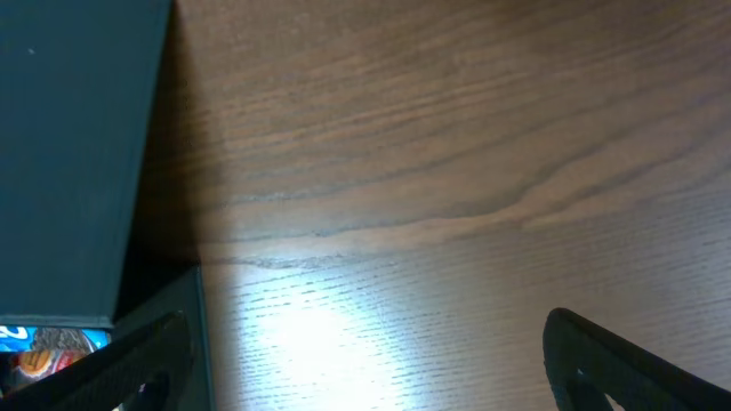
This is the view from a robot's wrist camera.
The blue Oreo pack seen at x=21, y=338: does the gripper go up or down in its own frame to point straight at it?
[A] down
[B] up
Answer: [A]
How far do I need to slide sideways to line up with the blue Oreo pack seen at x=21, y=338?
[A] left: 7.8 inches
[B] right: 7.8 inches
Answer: [A]
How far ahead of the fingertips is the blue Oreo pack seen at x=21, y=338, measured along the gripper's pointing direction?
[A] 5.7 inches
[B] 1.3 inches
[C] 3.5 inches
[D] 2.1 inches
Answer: [C]
